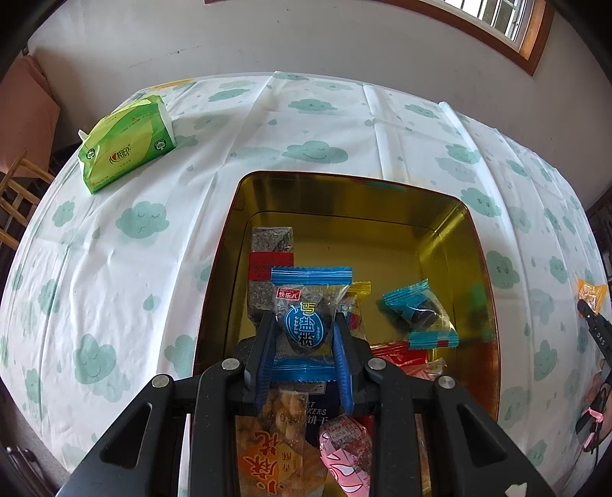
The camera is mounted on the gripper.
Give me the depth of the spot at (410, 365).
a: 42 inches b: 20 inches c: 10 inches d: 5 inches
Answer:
d
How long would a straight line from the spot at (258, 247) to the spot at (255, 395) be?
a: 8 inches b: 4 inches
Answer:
b
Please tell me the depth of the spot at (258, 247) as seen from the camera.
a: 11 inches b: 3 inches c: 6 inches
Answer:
c
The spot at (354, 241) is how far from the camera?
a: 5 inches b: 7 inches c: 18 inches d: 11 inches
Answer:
b
